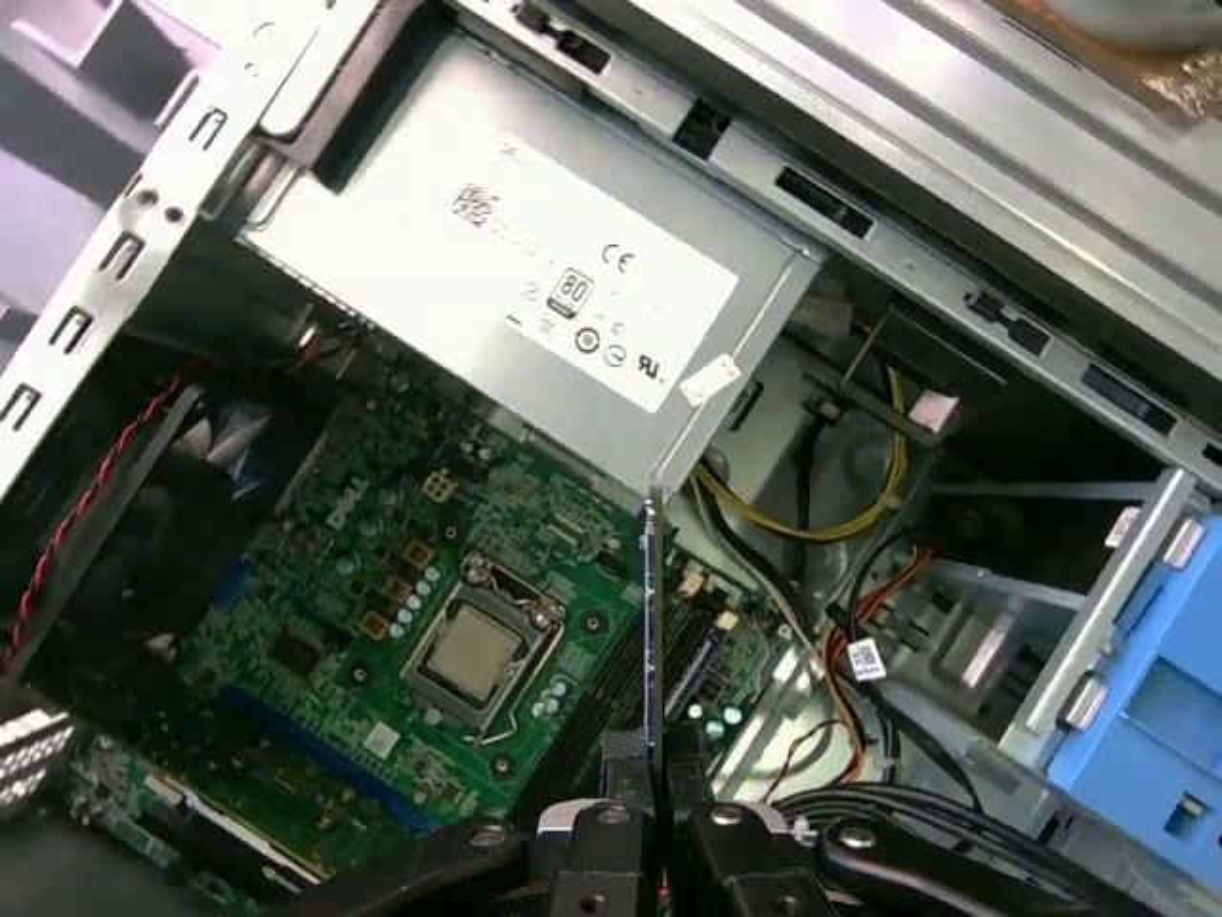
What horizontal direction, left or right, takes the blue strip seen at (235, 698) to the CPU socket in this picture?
right
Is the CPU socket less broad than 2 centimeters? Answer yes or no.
no
